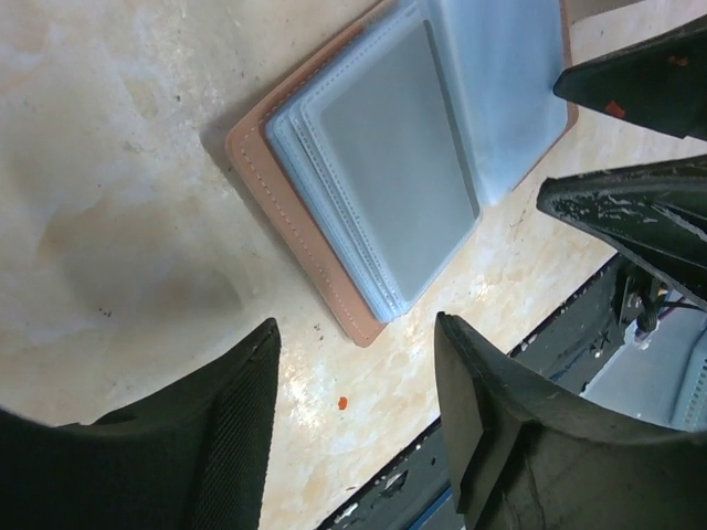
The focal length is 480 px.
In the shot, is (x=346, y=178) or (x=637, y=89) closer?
(x=346, y=178)

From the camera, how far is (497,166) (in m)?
0.198

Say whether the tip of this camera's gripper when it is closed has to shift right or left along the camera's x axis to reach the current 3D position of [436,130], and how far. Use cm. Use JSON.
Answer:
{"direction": "right", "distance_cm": 2.6}

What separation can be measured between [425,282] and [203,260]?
87 mm

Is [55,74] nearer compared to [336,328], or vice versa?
[55,74]

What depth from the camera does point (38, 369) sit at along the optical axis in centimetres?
12.1

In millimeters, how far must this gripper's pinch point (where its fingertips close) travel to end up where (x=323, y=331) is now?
37

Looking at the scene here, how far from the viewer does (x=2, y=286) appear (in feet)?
0.359

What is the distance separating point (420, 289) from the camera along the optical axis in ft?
0.618

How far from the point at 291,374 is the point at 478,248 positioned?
0.112 m

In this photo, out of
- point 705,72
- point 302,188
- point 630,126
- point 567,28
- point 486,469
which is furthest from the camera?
point 630,126

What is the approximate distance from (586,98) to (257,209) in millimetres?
152

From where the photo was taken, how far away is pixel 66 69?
0.103 metres

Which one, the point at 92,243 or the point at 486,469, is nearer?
the point at 486,469

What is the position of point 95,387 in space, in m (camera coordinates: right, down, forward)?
(-0.071, 0.034, 0.132)

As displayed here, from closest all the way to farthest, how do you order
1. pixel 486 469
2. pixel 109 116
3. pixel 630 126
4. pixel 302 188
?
pixel 486 469, pixel 109 116, pixel 302 188, pixel 630 126

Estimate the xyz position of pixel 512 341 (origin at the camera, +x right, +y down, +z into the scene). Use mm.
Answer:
(99, 48, 296)

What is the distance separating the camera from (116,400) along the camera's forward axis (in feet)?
0.451

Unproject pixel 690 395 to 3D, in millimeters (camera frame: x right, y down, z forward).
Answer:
(522, 203, 718)

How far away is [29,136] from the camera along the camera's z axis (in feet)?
0.338

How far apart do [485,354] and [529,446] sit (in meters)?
0.049

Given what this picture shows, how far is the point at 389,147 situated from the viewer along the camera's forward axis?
15.4cm

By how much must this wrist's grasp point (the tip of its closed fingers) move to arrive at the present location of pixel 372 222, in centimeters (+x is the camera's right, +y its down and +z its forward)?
(0.3, -3.4, 1.0)

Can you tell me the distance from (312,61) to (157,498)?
120 millimetres

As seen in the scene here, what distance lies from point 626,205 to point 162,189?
0.481 ft

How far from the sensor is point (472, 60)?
0.166m

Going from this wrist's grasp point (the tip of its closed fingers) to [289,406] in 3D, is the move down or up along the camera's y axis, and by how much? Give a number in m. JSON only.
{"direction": "down", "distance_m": 0.036}
